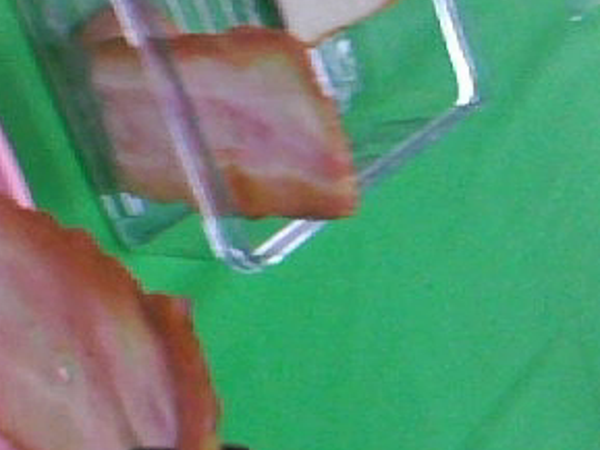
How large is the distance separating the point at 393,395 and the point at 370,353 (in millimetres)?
19

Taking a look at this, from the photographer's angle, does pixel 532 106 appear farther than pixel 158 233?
Yes

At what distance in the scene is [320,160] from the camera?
0.694 ft

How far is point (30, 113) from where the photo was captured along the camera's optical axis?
260 millimetres

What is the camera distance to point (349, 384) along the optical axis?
0.351 m

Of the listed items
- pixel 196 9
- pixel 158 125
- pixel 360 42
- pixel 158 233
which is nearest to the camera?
pixel 158 125

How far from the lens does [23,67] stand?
26.0 centimetres

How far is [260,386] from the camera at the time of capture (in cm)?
31.6

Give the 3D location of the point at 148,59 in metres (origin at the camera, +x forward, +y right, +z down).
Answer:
(0.234, -0.035, -0.038)

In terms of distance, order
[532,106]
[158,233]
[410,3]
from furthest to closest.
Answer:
[532,106] → [410,3] → [158,233]

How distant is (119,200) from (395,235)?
133 mm

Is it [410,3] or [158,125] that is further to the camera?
[410,3]

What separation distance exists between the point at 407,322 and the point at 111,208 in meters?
0.144

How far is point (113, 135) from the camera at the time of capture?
0.861ft

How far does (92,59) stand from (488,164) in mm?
221

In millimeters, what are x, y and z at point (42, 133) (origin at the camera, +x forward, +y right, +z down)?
(263, -67, -24)

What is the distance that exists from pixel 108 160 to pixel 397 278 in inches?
5.62

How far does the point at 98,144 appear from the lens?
26.9 centimetres

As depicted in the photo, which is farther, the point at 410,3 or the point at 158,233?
the point at 410,3

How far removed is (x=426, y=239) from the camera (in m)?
0.395

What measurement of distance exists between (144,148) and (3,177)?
0.154ft

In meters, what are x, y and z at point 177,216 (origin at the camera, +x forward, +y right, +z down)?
(0.258, -0.031, -0.002)

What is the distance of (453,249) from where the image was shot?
1.339 ft
